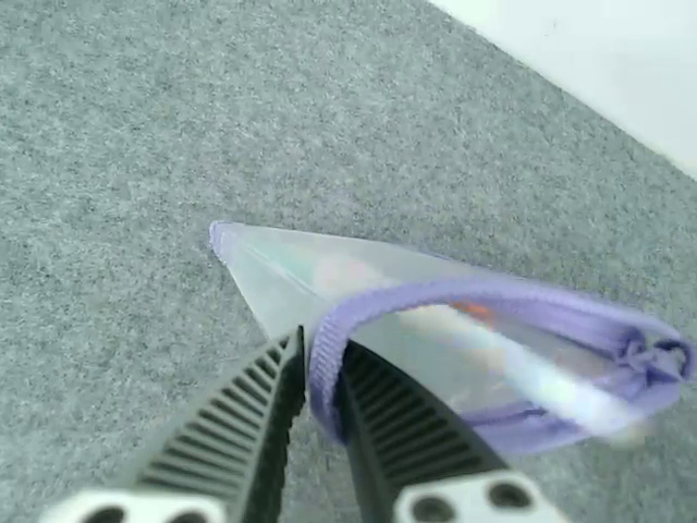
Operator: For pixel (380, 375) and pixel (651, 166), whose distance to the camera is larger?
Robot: pixel (651, 166)
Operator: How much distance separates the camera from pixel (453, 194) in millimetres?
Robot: 368
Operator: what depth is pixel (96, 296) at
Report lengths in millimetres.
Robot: 275
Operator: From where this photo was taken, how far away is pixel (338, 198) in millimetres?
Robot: 337
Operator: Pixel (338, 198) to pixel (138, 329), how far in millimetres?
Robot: 150
